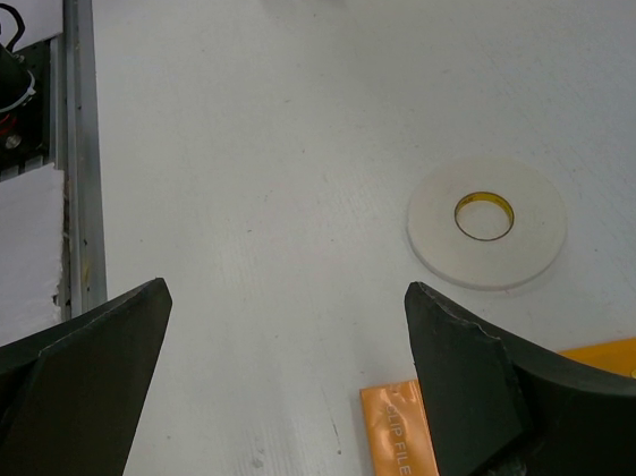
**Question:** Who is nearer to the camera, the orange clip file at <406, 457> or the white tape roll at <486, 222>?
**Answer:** The orange clip file

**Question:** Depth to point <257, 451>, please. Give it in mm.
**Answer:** 290 millimeters

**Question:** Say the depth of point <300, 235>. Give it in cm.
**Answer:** 36.1 centimeters

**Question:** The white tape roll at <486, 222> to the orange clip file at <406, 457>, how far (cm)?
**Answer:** 17.3 centimeters

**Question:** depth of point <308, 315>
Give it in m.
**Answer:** 0.328 meters

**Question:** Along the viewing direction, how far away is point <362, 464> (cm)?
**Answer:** 27.5 centimeters

